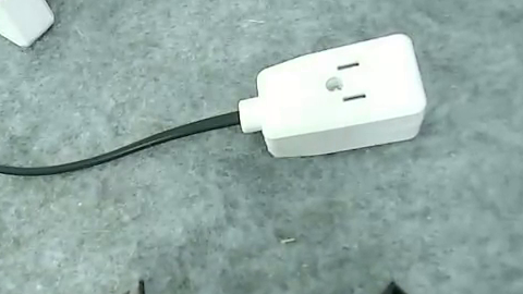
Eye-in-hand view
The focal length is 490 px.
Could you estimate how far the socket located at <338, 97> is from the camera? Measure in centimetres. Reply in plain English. Relative to the camera, the socket located at <338, 97> sits at a depth of 15.4 cm.
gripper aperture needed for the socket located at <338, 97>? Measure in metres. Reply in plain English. To fit around the socket located at <338, 97>, the fingers should spread 0.033 m.
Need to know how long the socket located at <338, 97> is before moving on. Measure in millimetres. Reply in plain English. Measured end to end, the socket located at <338, 97> is approximately 57 mm.
